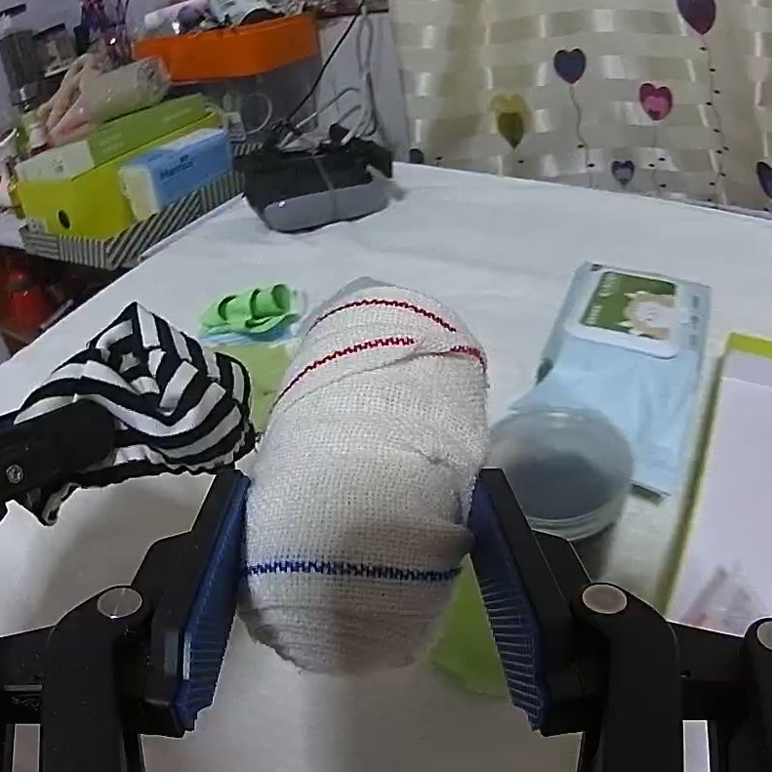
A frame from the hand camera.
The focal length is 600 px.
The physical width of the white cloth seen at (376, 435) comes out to 4.0 cm.
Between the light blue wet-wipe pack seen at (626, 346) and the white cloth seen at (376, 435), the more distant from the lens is the light blue wet-wipe pack.
